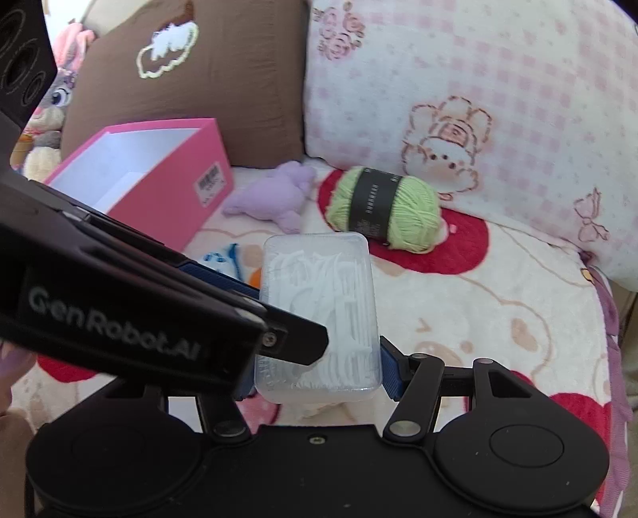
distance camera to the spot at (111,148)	41.7 centimeters
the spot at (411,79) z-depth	26.2 centimeters
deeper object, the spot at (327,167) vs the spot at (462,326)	the spot at (327,167)
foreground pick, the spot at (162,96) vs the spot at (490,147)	the spot at (490,147)
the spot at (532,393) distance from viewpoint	6.0 centimeters
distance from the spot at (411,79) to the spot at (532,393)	32.3 centimeters
